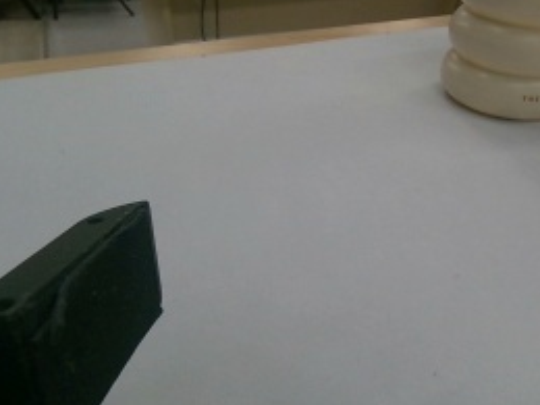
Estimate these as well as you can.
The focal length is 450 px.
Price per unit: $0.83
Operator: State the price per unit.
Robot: The price per unit is $0.83.
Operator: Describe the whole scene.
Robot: A plain, light grey-white work surface fills most of the view, with a wooden-looking edge along the back. A dark gripper finger enters from the lower left, and a glossy cream object with stacked rounded rings stands at the upper right. Beyond the table, part of a room with thin dark legs or poles is visible.
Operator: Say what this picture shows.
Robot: A dark gripper finger reaches over a pale tabletop, with a cream-coloured, ringed object near the far right corner.
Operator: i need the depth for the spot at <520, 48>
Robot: 278 mm
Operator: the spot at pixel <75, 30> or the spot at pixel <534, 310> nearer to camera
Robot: the spot at pixel <534, 310>
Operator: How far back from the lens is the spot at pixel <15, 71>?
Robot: 449 mm
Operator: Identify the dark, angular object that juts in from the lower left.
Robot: It appears to be a finger of the gripper.
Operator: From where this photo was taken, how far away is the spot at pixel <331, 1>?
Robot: 1592 mm
